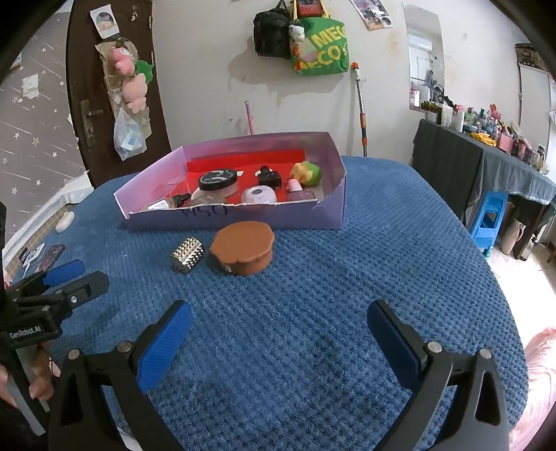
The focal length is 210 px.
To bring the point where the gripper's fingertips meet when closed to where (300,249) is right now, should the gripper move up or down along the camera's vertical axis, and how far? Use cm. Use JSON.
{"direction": "up", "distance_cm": 2.7}

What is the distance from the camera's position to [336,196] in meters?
0.206

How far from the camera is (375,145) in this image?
1239 mm

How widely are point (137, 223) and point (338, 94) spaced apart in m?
1.333

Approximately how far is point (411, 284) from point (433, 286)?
0.024m

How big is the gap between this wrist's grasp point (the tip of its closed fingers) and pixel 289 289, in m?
0.049

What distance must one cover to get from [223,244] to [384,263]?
156 millimetres

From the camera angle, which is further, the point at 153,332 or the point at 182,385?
the point at 182,385

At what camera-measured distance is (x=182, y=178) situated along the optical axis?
41.1 cm

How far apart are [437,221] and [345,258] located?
16.2 cm

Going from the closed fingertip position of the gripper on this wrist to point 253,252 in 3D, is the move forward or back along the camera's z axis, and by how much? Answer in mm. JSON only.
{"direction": "forward", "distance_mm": 54}

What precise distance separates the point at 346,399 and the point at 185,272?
0.601ft

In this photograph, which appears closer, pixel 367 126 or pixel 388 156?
pixel 367 126

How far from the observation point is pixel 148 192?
316 mm

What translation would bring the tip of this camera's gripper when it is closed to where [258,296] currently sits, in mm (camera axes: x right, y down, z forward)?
(-18, 10, 45)

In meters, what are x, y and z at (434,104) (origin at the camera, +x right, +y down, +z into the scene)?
(1.039, -0.911, 0.909)

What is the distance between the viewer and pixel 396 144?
3.951ft

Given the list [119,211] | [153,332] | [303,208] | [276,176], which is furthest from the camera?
[119,211]

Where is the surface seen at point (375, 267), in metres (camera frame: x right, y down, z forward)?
(0.091, 0.025, 0.185)

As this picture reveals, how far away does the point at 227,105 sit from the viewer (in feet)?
3.891

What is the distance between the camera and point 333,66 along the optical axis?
863mm

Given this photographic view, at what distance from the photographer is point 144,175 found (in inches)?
11.85

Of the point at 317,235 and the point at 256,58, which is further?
the point at 256,58

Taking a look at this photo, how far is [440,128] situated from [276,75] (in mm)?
1036

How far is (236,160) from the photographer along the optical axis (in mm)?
401

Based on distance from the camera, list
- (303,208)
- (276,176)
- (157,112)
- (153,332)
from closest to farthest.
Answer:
(153,332) < (303,208) < (276,176) < (157,112)

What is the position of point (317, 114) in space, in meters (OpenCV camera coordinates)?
(0.250, -0.809, 1.176)
